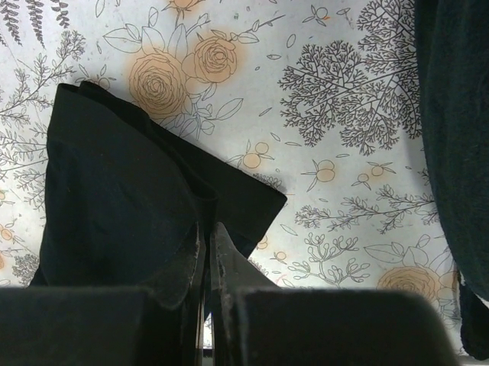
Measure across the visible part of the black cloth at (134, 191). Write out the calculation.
Physical size ~ 17.8 cm
Endpoints: (45, 182), (281, 208)
Size in pixels = sqrt((281 - 45)**2 + (208 - 182)**2) = 237 px
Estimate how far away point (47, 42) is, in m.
0.217
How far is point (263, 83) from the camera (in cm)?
19.6
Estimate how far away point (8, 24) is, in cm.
21.8
